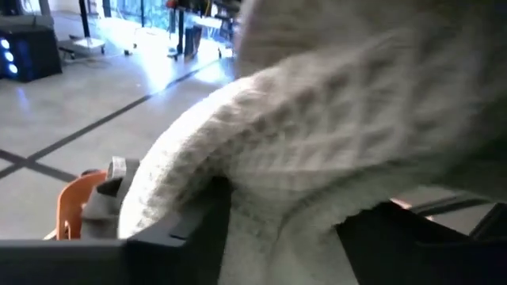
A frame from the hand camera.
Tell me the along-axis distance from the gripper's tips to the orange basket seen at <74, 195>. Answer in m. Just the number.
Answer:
0.248
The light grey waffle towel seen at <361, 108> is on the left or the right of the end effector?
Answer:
right
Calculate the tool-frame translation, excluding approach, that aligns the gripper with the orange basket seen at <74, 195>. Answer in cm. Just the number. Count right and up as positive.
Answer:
(-29.4, -15.3)
